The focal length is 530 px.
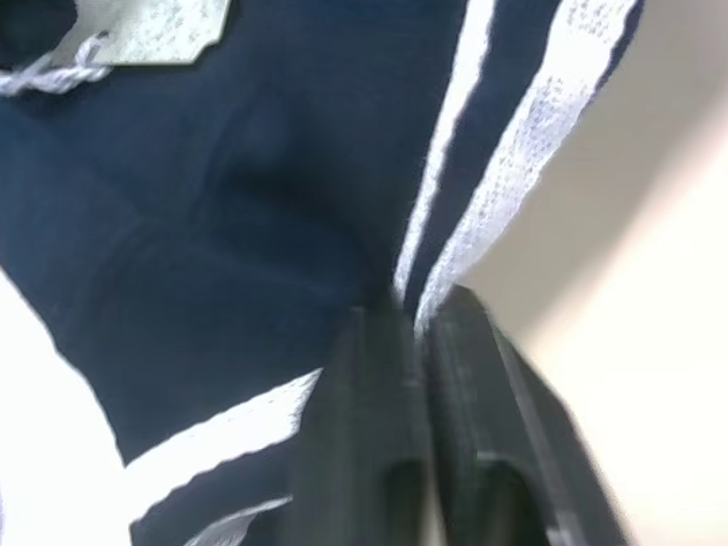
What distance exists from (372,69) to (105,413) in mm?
85

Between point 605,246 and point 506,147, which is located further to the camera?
point 605,246

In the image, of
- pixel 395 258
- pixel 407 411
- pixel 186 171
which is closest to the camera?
pixel 407 411

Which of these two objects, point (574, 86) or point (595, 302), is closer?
point (574, 86)

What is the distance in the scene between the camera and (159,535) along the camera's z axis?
3.60 inches

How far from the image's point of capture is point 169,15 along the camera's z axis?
0.395 ft

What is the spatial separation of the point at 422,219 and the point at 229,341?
0.134 feet

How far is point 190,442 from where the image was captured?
0.297ft

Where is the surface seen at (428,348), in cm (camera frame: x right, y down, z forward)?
(0.9, 1.1, 7.6)

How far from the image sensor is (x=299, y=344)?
3.53 inches

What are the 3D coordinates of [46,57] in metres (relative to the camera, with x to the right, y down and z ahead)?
(-0.079, -0.054, 0.127)

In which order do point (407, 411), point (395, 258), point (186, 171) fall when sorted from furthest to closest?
point (186, 171), point (395, 258), point (407, 411)

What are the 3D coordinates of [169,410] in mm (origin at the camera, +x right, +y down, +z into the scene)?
(-36, 26, 98)

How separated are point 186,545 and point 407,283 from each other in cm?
5.9

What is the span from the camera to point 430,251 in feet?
0.259

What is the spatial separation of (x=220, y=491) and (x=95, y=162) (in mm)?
79

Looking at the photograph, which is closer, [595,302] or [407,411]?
[407,411]

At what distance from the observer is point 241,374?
0.093 meters

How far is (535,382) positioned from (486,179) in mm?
29

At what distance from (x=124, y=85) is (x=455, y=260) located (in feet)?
0.306

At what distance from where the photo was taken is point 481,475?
0.204 ft

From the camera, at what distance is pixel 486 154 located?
0.251 ft

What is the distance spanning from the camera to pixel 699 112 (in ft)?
0.311
